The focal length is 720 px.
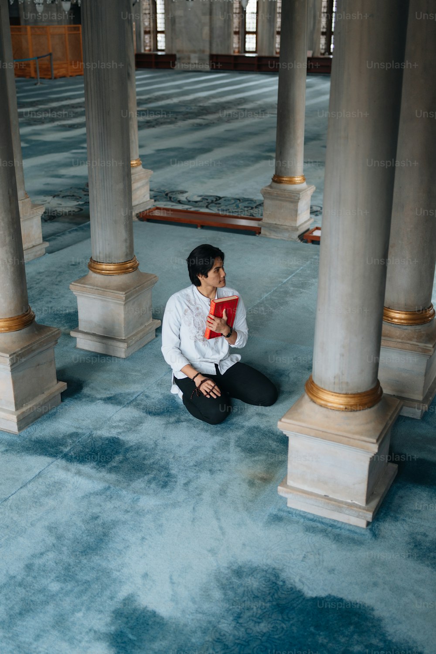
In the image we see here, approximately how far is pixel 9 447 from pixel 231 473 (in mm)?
1461

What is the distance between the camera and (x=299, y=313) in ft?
22.1

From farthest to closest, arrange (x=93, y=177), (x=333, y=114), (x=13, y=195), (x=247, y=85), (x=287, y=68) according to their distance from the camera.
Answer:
(x=247, y=85) > (x=287, y=68) > (x=93, y=177) > (x=13, y=195) > (x=333, y=114)

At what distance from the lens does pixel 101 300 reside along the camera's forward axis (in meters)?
5.82

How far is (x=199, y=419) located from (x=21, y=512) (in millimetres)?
1392

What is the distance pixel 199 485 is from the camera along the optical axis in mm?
4230

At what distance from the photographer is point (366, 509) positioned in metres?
3.86

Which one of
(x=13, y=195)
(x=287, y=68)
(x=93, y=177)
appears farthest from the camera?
(x=287, y=68)

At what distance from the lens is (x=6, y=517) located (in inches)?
156

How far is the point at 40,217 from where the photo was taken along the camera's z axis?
9312 mm

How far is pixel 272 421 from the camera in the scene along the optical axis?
4934 millimetres

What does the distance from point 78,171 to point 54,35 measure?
59.6ft

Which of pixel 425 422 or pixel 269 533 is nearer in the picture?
pixel 269 533

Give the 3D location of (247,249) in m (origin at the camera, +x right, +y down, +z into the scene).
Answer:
(0.35, -0.93, 8.65)

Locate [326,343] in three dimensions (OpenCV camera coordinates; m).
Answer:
(0.57, 0.09, 3.80)

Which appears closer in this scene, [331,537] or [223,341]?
[331,537]

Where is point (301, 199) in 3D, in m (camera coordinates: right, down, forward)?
(1.04, -1.59, 8.96)

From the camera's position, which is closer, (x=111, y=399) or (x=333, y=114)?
(x=333, y=114)

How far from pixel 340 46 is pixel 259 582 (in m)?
2.56

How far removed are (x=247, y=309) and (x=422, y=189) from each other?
2.56 metres

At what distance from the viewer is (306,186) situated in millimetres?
9117

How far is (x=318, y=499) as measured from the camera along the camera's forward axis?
397 centimetres

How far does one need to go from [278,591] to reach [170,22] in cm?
3234
